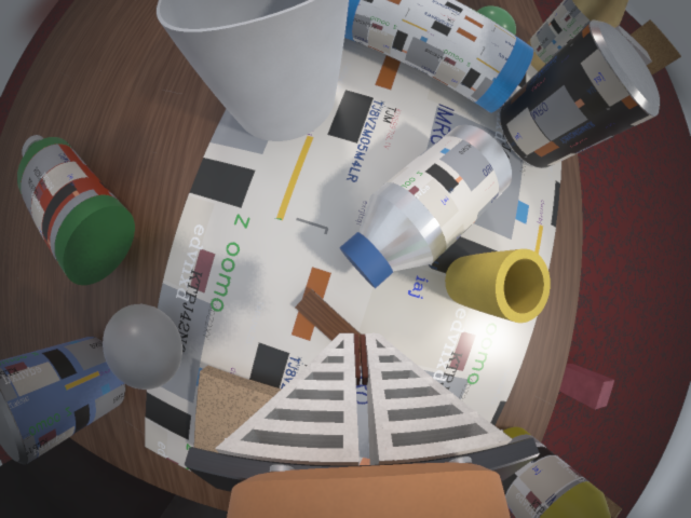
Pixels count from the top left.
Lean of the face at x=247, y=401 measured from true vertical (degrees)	90
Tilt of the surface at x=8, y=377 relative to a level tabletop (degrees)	90
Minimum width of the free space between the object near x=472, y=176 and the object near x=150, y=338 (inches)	4.6
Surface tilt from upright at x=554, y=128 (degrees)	0
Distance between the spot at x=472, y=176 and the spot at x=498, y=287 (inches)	2.3
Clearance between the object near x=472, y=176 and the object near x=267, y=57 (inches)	2.4
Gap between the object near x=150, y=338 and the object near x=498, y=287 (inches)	6.9
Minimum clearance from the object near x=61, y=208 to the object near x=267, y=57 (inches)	3.7
